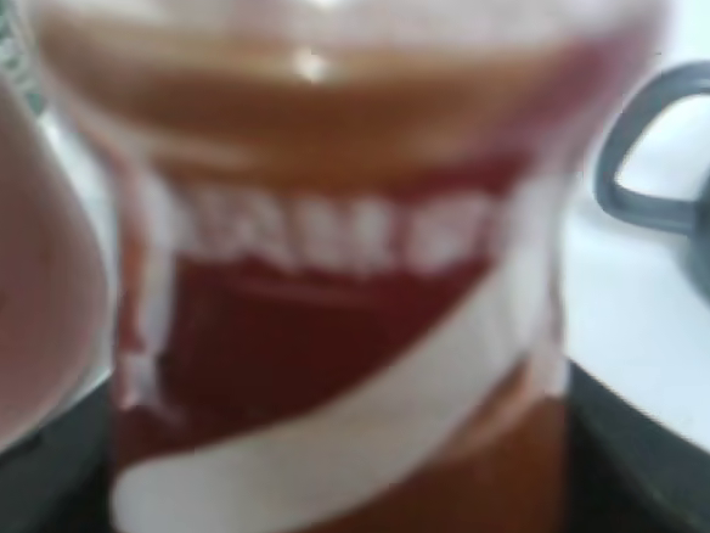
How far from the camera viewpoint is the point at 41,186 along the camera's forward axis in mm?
133

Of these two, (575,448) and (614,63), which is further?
(614,63)

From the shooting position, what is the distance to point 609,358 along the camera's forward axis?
0.171 metres

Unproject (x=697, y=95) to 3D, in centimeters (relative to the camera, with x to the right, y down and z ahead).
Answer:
(9.2, -4.6, 16.1)

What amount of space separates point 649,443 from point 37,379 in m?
0.129

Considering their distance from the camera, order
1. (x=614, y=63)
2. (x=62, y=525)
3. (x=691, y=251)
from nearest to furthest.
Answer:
(x=62, y=525) → (x=691, y=251) → (x=614, y=63)

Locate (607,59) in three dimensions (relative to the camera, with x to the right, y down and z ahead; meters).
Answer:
(0.115, -0.094, 0.271)

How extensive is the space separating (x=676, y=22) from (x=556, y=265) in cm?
16.2

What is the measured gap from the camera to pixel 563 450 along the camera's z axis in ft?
0.282

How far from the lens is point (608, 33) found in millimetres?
278

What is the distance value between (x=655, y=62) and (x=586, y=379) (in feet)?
0.779

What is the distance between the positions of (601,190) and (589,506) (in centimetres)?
13.0

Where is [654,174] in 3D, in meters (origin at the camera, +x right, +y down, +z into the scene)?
(0.116, -0.036, 0.233)

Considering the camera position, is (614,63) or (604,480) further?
(614,63)

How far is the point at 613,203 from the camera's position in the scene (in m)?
0.190

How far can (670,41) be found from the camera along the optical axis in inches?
11.15

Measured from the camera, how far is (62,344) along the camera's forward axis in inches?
5.74

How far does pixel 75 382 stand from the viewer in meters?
0.157

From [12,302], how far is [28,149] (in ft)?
0.108

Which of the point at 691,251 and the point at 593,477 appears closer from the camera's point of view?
the point at 593,477

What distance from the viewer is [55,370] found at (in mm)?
146

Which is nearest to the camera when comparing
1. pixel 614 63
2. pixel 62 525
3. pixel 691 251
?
pixel 62 525

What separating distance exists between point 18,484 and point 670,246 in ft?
0.655
